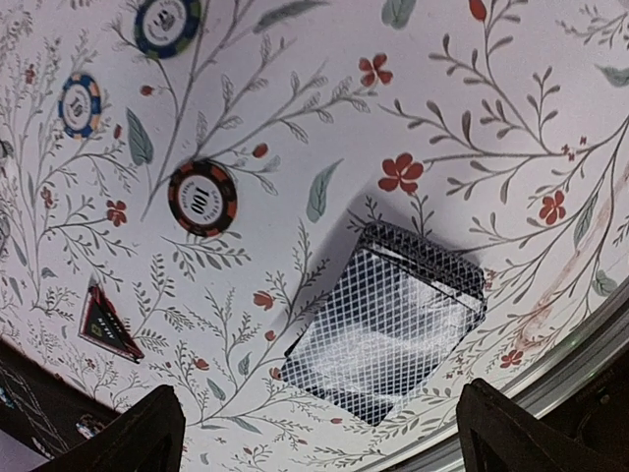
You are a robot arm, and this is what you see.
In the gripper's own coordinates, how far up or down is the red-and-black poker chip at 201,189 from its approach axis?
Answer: up by 4.0 centimeters
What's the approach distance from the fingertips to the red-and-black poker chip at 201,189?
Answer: approx. 9.0 centimeters
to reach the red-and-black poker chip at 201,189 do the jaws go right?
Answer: no
